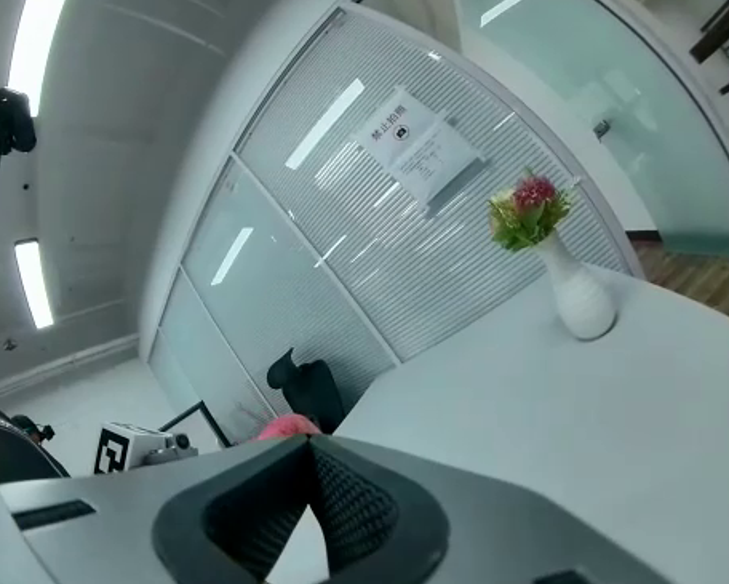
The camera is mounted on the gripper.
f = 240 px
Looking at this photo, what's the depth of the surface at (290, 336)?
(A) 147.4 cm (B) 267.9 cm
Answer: A
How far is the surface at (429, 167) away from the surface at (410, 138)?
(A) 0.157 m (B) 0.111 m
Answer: A
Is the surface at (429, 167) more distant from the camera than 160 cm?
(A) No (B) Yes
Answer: A
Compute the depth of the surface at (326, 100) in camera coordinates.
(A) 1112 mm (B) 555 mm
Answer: A
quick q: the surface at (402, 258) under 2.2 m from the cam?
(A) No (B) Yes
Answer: B
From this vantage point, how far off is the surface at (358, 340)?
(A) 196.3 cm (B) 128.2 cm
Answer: B
